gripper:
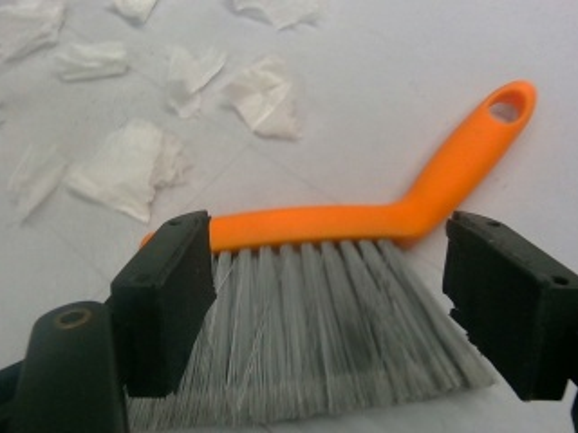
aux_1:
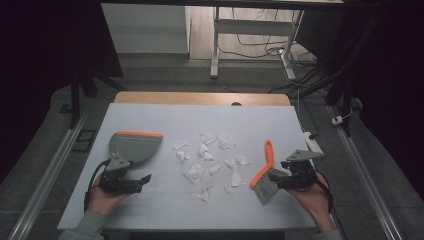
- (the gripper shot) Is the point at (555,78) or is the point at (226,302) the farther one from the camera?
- The point at (555,78) is the more distant one.
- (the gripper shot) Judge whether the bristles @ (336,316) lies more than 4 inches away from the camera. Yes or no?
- yes
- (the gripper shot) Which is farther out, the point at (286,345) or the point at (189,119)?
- That's the point at (189,119).
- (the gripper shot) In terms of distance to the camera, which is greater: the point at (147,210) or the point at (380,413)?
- the point at (147,210)
